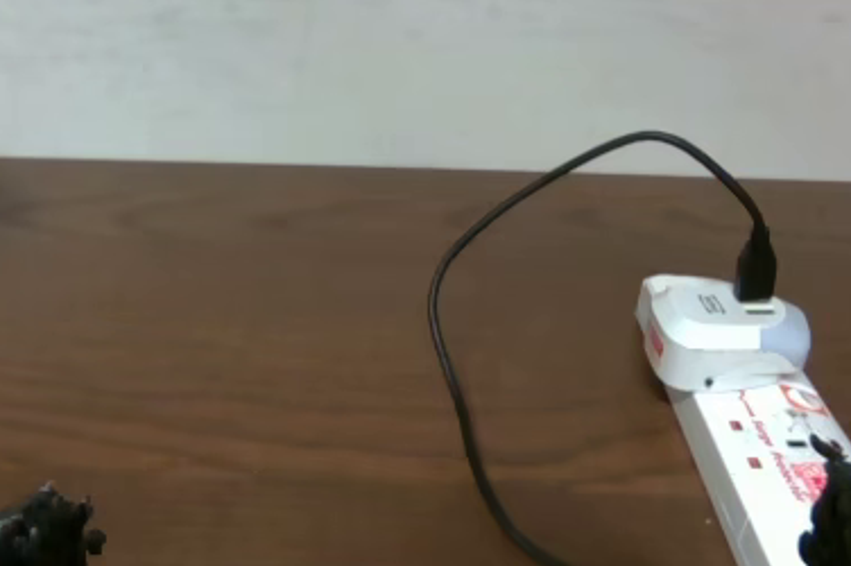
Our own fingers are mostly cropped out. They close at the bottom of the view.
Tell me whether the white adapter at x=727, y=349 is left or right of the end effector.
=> right
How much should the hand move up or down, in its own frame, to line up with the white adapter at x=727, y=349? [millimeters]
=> down by 93 mm
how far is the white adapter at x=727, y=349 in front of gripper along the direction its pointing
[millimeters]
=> 216 mm
